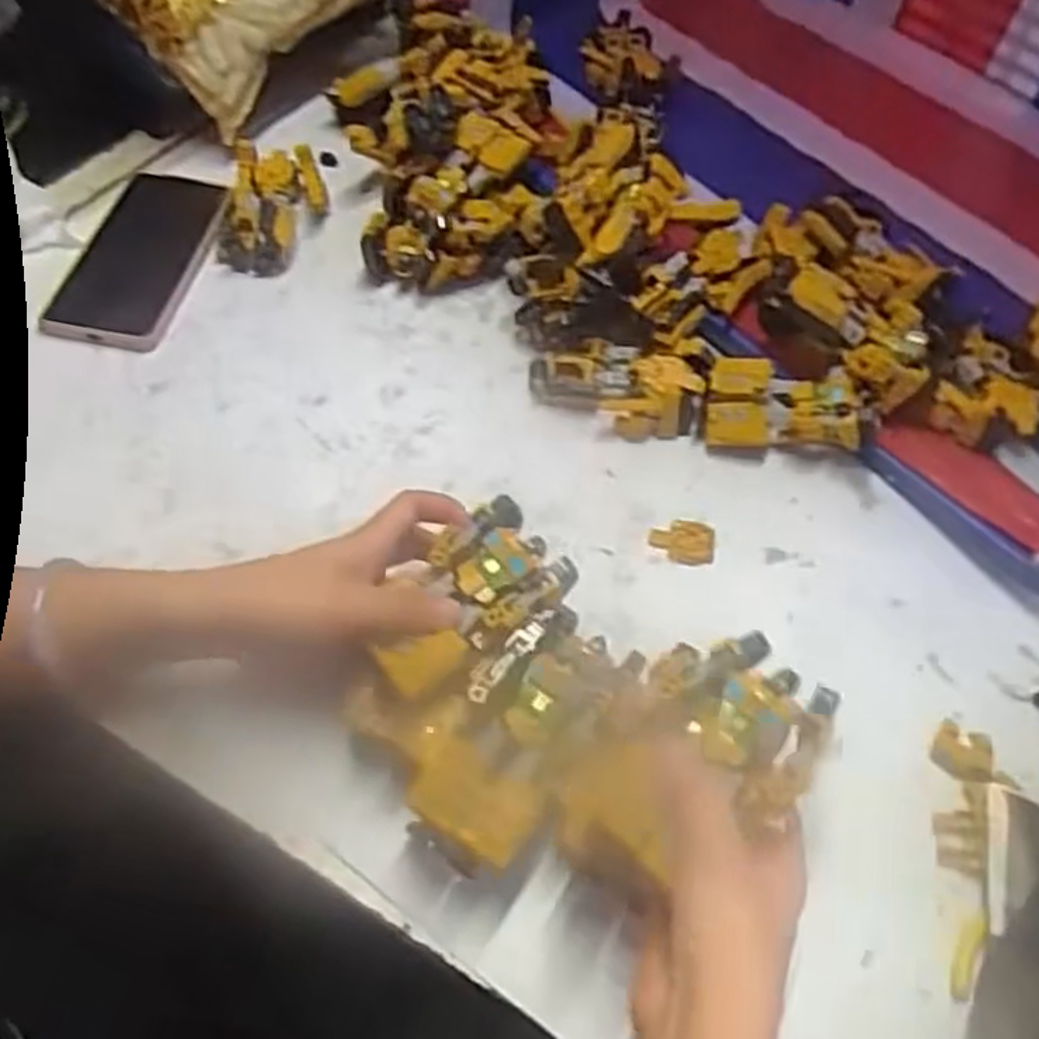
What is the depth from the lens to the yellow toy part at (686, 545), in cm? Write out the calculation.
Opposite edges: (647, 541), (715, 541)
Real size parallel to the image plane ≈ 4.0 cm
Size in the image = 715 - 647 = 68 px
Focal length ≈ 950 px
Depth = focal length · real size / size in the image = 950 · 4.0 / 68 = 55.9 cm
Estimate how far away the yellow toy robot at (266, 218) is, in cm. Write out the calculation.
Opposite edges: (273, 150), (273, 277)
Real size parallel to the image plane ≈ 9.1 cm
Size in the image = 277 - 150 = 127 px
Depth = focal length · real size / size in the image = 950 · 9.1 / 127 = 68.1 cm
